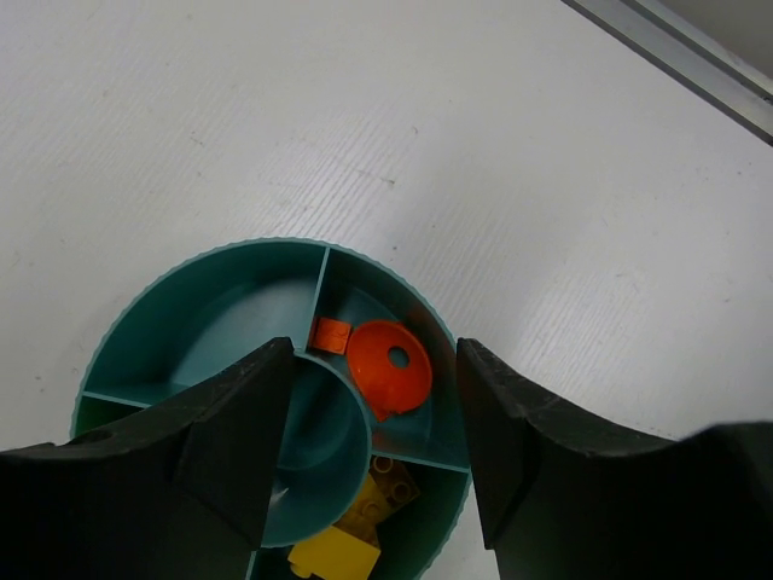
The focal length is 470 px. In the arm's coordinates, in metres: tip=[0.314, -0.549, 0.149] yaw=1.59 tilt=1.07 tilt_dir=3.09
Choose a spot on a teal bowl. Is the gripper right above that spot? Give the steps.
Teal bowl: pixel (157, 325)
Where the gripper would land: (356, 359)
Error right in the image ≈ -0.085 m
Error up in the image ≈ 0.013 m
Image right, in the arm's axes = (cos(yaw), sin(yaw)) = (cos(1.59), sin(1.59)) = (-0.019, 1.000)
Image up, in the arm's axes = (-sin(yaw), cos(yaw)) = (-1.000, -0.019)
Move = error right × image right + error up × image up = -0.085 × (-0.019, 1.000) + 0.013 × (-1.000, -0.019) = (-0.011, -0.085) m
Target = tip + move = (0.314, -0.549) + (-0.011, -0.085) = (0.303, -0.634) m
Length of the move = √((-0.011)² + (-0.085)²) = 0.086 m
Lined up (within 0.02 m)? 0.086 ≥ 0.02, so no
